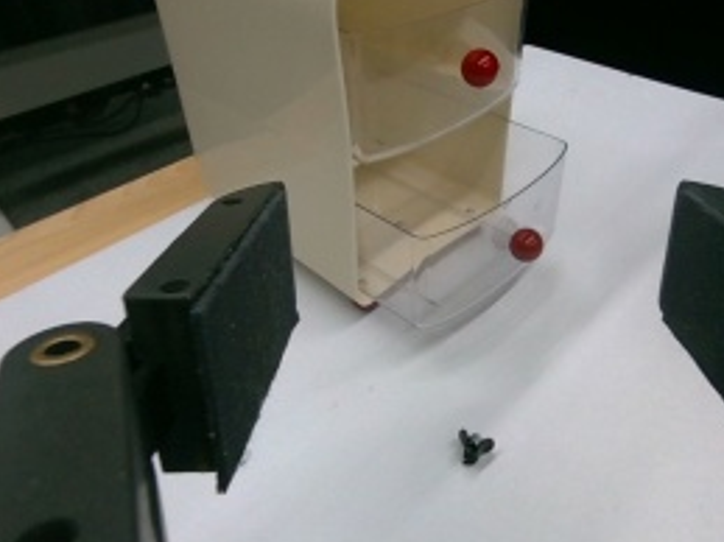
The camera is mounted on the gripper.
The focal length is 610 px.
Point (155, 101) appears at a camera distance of 227.0 centimetres.
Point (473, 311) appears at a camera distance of 34.8 centimetres.
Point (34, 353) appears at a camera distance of 7.9 centimetres.
